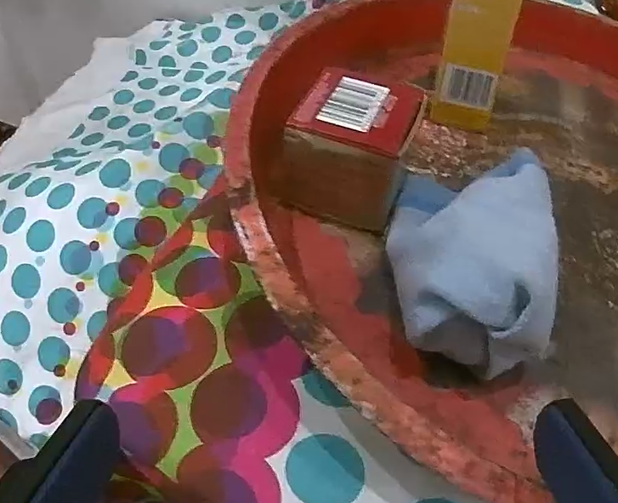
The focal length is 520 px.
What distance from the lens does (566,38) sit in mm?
307

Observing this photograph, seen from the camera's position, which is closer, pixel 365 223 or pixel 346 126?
pixel 346 126

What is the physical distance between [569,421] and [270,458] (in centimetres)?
9.4

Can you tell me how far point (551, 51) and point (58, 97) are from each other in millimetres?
500

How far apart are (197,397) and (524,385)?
0.112 metres

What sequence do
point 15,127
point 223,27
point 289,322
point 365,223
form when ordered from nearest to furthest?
point 289,322 → point 365,223 → point 223,27 → point 15,127

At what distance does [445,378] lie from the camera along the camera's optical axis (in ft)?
0.561

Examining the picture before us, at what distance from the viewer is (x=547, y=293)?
0.142 m

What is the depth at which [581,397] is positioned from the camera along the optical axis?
0.541 feet

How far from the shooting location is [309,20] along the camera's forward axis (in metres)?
0.252

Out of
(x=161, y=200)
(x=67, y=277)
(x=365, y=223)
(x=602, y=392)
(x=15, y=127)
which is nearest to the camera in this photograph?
(x=602, y=392)

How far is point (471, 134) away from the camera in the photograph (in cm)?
25.8

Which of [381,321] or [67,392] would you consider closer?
[381,321]

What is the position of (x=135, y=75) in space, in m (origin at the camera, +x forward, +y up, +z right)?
(0.555, 0.201, -0.200)

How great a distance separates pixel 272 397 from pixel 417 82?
201mm

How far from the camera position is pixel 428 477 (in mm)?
149

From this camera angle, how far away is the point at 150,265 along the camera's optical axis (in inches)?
8.04

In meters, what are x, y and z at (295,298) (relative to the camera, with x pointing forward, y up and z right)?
(0.145, -0.013, -0.004)

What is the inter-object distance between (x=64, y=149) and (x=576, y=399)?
0.479 meters

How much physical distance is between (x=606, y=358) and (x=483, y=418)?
0.060 metres

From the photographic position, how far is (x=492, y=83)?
23.4cm

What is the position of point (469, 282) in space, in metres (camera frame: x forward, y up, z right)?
(0.141, -0.009, 0.045)

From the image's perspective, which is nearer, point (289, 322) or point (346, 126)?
point (289, 322)
